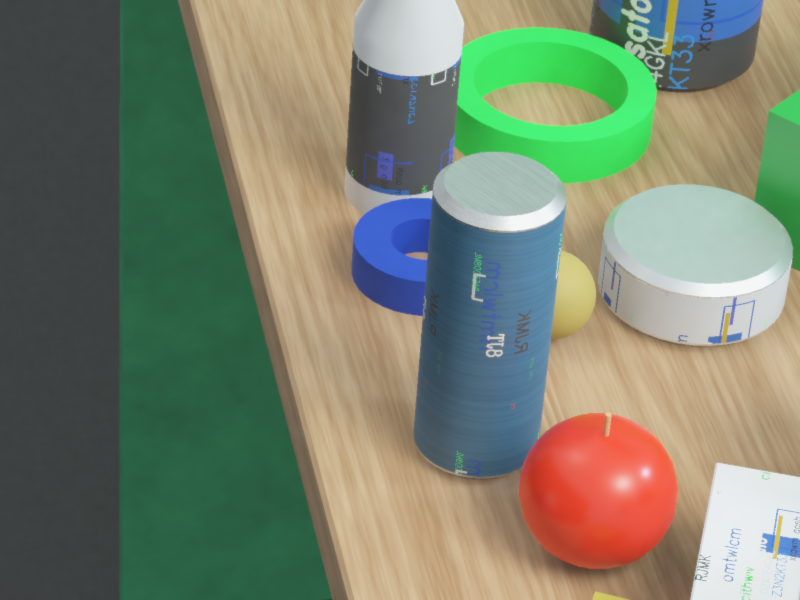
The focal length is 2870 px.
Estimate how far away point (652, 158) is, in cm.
139.5
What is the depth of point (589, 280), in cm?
125.8
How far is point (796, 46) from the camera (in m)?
1.487
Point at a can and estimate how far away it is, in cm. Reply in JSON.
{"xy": [488, 313], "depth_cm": 113.7}
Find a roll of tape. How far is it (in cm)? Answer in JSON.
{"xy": [564, 67], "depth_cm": 143.8}
